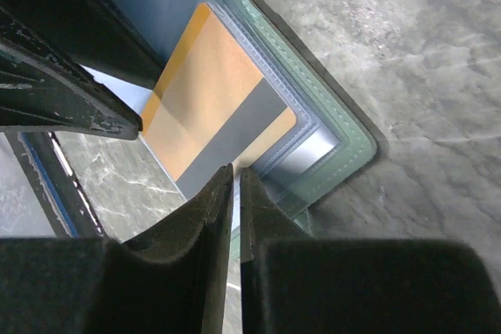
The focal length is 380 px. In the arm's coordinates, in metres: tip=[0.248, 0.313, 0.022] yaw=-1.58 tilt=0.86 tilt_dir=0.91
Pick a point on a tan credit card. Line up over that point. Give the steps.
Tan credit card: at (217, 115)
Spot straight below the gripper: (254, 164)
Error right in the picture ~ -0.011 m
Error up in the picture ~ 0.022 m
Picture right, in the arm's axes = (cos(yaw), sin(yaw)) = (cos(-1.58), sin(-1.58)) = (-0.009, -1.000)
Picture up, in the arm's axes = (-sin(yaw), cos(yaw)) = (1.000, -0.009)
Move = error right * picture right + error up * picture up = -0.011 * (-0.009, -1.000) + 0.022 * (1.000, -0.009) = (0.022, 0.011) m
Target = tip + move = (0.248, 0.313) + (0.022, 0.011) = (0.270, 0.324) m
Length of the move = sqrt(0.022**2 + 0.011**2) = 0.025 m
Already lined up (within 0.02 m)? 0.025 >= 0.02, so no
